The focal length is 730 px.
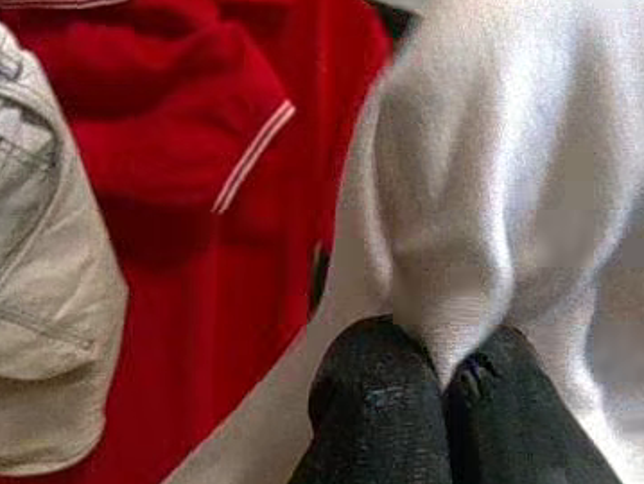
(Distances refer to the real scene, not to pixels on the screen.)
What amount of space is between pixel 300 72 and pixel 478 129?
63.5 centimetres

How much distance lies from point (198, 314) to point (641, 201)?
60.9cm

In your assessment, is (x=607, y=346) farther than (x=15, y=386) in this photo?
No

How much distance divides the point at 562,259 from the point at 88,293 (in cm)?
48.1

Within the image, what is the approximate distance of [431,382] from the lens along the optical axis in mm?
73

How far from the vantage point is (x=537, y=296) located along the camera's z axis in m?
0.089

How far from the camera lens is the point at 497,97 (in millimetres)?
80

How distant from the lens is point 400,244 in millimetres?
83

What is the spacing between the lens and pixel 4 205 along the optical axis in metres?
0.448

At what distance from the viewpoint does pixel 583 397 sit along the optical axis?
4.08 inches

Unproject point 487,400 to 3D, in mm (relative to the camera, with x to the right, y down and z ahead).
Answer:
(17, 16, 71)

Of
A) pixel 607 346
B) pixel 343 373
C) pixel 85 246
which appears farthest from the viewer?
pixel 85 246

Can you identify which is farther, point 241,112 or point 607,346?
point 241,112

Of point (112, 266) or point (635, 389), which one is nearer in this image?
point (635, 389)

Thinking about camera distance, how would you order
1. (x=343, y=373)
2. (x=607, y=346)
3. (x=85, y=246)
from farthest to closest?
1. (x=85, y=246)
2. (x=607, y=346)
3. (x=343, y=373)

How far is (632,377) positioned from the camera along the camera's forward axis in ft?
0.345

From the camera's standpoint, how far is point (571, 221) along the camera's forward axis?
0.277 ft

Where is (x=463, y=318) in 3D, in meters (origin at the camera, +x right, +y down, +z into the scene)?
(0.015, 0.008, 0.077)

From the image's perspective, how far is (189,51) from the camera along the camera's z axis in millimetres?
559

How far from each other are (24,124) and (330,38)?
0.331 meters

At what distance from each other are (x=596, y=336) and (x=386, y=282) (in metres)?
0.037

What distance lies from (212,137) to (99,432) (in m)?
0.313

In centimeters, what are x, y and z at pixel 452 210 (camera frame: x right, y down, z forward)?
(1.4, -0.3, 7.9)
